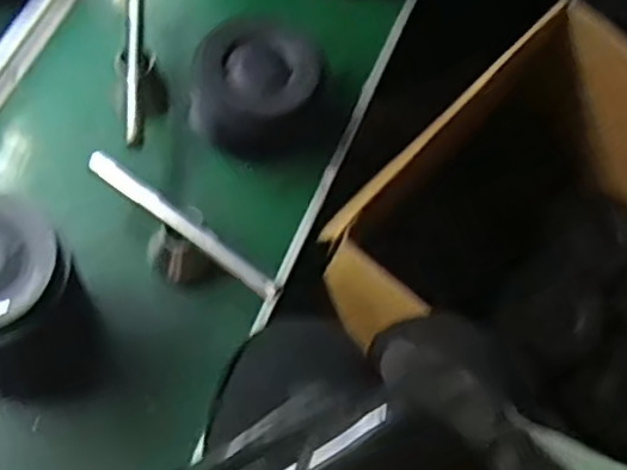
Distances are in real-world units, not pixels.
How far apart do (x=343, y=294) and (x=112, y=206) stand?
0.23m

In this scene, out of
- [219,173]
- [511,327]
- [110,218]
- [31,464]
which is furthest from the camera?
[511,327]

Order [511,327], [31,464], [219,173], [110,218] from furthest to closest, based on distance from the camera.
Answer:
[511,327], [219,173], [110,218], [31,464]

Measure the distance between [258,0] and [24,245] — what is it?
42.5 centimetres

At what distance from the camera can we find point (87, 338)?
1.979ft

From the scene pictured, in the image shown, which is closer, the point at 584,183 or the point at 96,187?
the point at 96,187

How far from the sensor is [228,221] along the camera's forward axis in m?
0.70

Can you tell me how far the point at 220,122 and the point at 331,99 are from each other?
0.16 metres

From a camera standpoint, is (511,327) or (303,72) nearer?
(303,72)

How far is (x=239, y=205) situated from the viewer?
0.71 meters

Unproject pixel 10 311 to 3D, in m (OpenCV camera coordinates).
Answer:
(-0.214, 0.054, 0.481)

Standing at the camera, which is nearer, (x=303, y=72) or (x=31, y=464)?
(x=31, y=464)

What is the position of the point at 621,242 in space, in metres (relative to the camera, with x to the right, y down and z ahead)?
(0.350, 0.011, 0.889)

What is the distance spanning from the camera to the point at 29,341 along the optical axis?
23.00 inches

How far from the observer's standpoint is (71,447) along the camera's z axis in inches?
22.98

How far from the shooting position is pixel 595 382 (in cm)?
85.1

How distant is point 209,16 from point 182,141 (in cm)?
17.0

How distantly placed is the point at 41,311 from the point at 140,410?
0.488 ft

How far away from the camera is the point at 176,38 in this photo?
2.564ft

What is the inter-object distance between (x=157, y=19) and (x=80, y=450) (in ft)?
1.54

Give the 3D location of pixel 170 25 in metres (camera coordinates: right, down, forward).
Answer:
(-0.159, -0.232, 0.788)

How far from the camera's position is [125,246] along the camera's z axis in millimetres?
633

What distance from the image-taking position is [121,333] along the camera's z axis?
2.004 feet
